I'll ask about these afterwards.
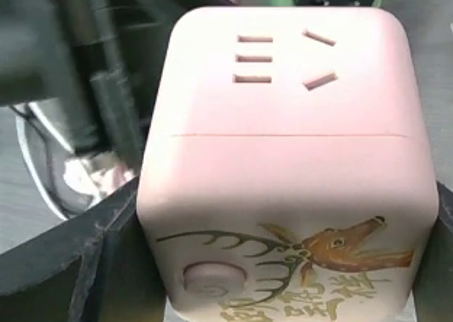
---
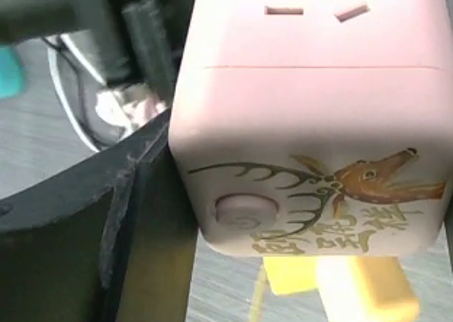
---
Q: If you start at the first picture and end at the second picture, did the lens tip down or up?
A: down
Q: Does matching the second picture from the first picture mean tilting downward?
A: yes
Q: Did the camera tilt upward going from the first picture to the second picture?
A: no
